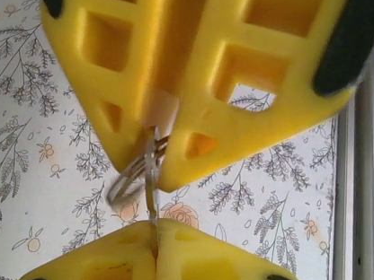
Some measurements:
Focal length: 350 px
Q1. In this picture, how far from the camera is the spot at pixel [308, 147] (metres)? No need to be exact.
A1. roughly 0.29 m

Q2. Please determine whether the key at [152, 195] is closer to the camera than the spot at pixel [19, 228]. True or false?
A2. true

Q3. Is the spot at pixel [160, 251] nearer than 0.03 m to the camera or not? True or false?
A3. false

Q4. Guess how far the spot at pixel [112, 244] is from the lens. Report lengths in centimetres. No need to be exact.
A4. roughly 8 cm

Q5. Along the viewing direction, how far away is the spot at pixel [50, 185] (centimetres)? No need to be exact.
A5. roughly 24 cm

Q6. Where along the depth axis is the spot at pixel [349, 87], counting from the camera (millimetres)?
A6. roughly 54 mm

